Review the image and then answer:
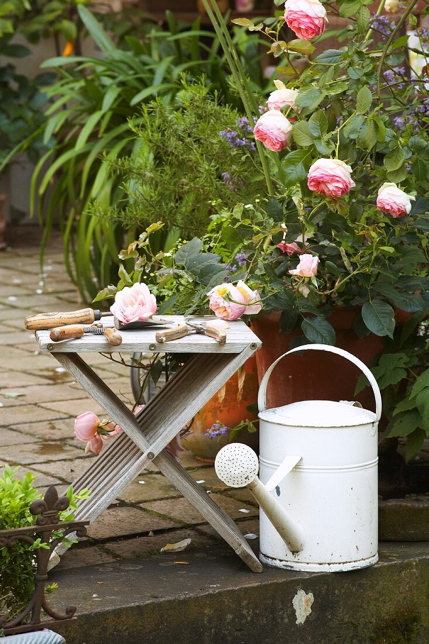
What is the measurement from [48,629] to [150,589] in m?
0.75

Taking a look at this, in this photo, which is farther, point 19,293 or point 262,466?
point 19,293

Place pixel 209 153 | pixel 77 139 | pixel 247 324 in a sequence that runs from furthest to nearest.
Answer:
1. pixel 77 139
2. pixel 209 153
3. pixel 247 324

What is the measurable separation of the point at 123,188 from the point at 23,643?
3748 mm

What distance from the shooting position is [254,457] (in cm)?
404

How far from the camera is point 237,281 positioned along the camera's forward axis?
498cm

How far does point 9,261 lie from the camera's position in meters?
15.3

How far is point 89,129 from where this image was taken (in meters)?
10.8

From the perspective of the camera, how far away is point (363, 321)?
16.6 feet

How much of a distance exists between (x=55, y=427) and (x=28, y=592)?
3618 millimetres

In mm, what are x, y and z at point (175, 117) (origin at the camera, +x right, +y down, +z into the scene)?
(-150, -782, 7121)

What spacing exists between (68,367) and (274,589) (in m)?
0.74

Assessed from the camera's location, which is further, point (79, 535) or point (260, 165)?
point (260, 165)

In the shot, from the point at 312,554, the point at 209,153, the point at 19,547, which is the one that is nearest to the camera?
the point at 19,547

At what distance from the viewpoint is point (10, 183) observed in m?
18.8

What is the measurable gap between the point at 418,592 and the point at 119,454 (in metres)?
0.87

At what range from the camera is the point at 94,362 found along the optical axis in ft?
30.9

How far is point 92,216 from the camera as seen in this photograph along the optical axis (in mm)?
10680

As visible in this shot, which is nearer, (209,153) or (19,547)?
(19,547)

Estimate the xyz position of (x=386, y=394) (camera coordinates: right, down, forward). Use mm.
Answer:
(479, 201, 5184)

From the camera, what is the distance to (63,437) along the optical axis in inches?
274

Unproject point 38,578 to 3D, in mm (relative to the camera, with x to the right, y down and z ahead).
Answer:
(-329, 480, 3486)

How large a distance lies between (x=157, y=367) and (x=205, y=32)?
611 cm
